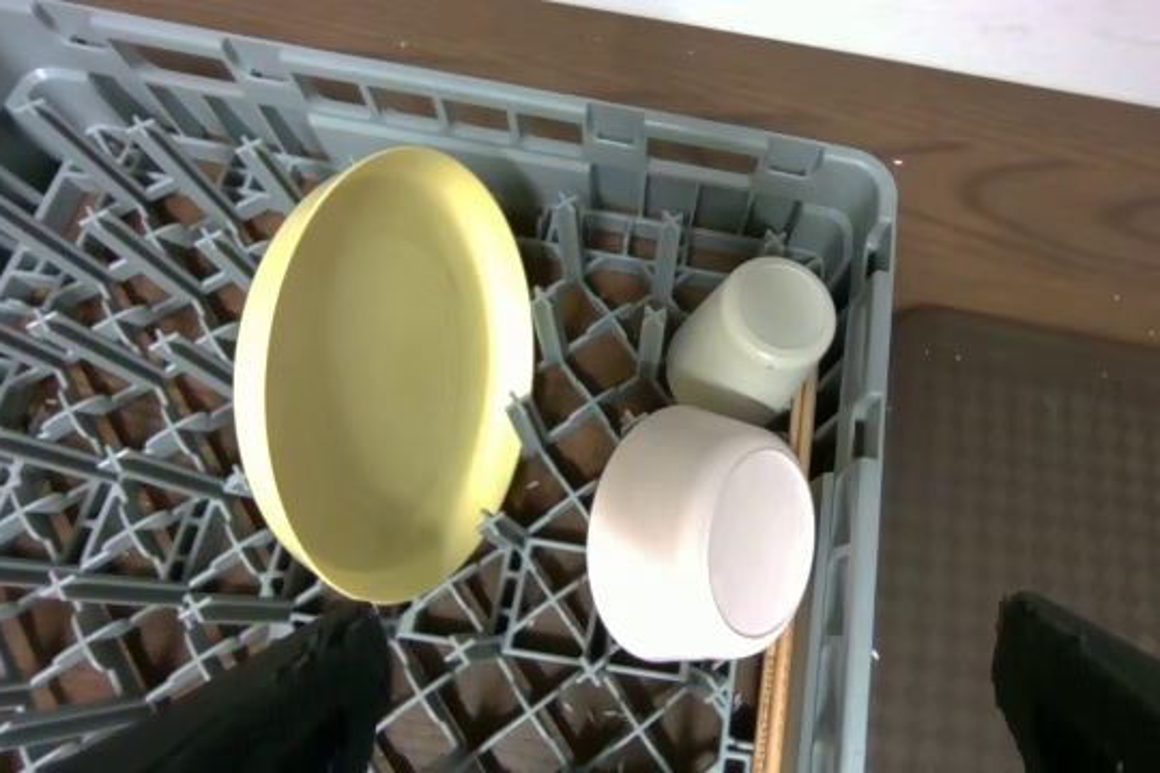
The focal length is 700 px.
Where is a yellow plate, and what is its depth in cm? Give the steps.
Location: (385, 323)
Edge pixels: (383, 153), (383, 602)
Span in pixels = 602 - 153 = 449 px
True span ≈ 17.1 cm
Distance from the camera = focal length * true span / span in pixels = 700 * 17.1 / 449 = 26.7 cm
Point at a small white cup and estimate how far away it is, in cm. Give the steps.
Location: (701, 518)
Edge pixels: (700, 411), (700, 658)
Span in pixels = 658 - 411 = 247 px
True span ≈ 10.5 cm
Distance from the camera = focal length * true span / span in pixels = 700 * 10.5 / 247 = 29.8 cm
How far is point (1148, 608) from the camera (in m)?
0.397
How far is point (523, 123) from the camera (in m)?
0.382
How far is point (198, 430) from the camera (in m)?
0.377
